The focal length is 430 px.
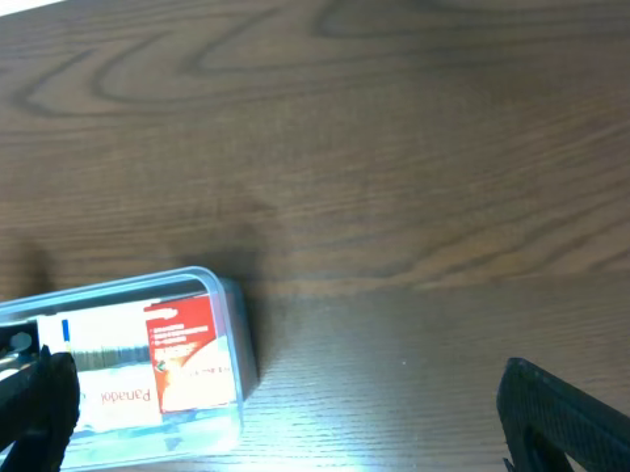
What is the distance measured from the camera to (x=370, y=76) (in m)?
0.397

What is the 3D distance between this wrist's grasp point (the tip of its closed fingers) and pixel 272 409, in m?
0.318

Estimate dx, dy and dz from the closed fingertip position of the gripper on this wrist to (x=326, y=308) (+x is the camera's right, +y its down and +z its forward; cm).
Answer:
(1.6, 3.1, 29.2)

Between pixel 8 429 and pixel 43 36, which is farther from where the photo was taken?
pixel 43 36

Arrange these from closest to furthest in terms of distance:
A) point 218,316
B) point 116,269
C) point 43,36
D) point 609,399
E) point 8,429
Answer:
point 8,429
point 218,316
point 609,399
point 116,269
point 43,36

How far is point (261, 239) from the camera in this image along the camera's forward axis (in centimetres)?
39.8

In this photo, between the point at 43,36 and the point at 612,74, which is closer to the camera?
the point at 612,74

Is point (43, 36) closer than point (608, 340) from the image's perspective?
No

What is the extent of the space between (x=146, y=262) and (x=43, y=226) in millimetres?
125

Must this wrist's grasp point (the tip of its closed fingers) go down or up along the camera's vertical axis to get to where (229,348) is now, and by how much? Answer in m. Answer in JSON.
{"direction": "down", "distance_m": 0.053}

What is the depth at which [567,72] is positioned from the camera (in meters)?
0.376

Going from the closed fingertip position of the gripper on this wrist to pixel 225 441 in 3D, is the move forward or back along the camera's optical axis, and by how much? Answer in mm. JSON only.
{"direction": "forward", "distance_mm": 234}

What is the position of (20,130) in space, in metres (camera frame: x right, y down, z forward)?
(-0.321, -0.115, 0.439)

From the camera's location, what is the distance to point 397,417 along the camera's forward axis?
37.2cm

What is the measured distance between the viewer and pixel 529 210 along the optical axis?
371 mm

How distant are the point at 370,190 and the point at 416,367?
0.524 ft

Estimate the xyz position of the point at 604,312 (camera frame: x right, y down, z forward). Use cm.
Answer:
(23.4, 6.2, 35.8)

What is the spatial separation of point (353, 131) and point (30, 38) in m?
0.374

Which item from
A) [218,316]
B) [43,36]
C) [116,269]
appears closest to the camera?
[218,316]

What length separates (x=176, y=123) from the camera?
0.417 meters

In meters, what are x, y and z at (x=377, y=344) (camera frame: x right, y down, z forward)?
(0.054, 0.095, 0.379)

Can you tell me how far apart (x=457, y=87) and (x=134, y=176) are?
319 mm

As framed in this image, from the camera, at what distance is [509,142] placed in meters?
0.377

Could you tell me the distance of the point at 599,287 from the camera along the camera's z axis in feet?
1.181

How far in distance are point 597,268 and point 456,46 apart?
8.84 inches

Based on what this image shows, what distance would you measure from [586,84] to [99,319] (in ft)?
1.554

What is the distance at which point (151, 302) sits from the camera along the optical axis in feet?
1.118
